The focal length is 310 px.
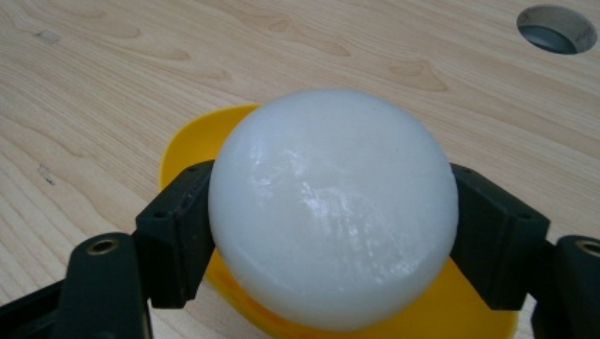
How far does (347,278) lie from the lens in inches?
2.57

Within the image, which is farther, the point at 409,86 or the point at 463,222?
the point at 409,86

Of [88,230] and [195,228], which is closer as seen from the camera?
[195,228]

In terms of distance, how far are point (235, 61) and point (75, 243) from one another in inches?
5.72

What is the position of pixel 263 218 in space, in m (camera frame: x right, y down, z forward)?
(-0.008, 0.011, 0.071)

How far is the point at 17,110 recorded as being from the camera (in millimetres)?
202

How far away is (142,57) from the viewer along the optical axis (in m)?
0.219

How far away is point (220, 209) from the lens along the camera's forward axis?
76 mm

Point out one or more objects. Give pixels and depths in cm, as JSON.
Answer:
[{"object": "smooth white ball", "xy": [333, 205], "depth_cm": 7.0}, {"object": "shallow yellow dish", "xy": [193, 137], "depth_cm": 12.3}]

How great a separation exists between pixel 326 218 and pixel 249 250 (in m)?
0.019

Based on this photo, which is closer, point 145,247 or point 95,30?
point 145,247

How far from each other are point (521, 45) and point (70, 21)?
1.102ft

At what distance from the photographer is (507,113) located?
0.184 metres

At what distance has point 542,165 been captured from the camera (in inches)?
6.58

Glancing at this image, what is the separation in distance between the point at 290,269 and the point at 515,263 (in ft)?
0.166

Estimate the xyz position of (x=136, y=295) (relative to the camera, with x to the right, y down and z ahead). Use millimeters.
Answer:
(-28, 22, 52)

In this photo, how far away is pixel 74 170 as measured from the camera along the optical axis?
0.180m

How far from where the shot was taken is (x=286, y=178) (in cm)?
7.3
